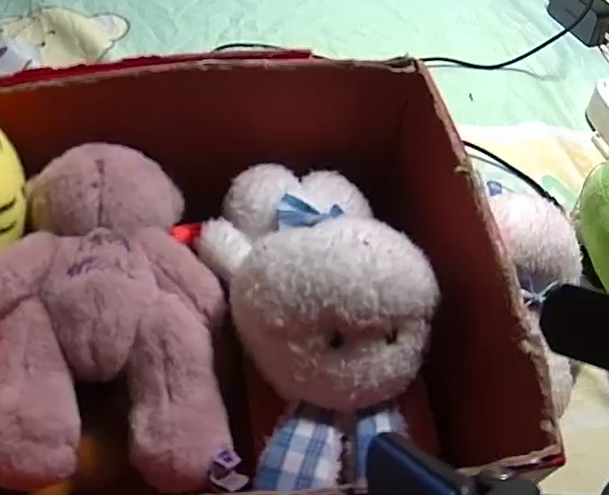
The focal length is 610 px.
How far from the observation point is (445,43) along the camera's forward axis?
513 millimetres

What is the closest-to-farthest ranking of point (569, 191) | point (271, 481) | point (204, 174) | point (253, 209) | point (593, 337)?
point (593, 337) < point (271, 481) < point (253, 209) < point (204, 174) < point (569, 191)

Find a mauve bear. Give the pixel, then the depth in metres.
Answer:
(99, 301), 0.216 metres

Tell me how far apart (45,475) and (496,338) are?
6.38 inches

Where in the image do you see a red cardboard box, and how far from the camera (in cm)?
(485, 244), 21.8 cm

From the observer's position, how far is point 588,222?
0.349 meters

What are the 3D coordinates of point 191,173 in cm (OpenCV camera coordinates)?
(-5.6, -3.8, 30.3)

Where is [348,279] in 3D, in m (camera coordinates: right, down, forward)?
(0.016, 0.011, 0.215)

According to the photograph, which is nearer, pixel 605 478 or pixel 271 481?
pixel 271 481

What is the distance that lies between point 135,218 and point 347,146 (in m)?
0.117

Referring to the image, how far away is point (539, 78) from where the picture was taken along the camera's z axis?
497 mm

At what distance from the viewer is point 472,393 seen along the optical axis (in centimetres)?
22.6

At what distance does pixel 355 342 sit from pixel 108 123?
0.498 feet

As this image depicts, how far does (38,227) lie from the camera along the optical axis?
0.796ft

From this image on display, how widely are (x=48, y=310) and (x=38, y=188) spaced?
0.191ft

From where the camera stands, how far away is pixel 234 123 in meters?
0.286

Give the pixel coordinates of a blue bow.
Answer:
[308, 212]

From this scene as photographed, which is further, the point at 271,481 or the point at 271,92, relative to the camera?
the point at 271,92

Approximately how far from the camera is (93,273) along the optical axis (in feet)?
0.727

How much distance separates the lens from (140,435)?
0.684 feet
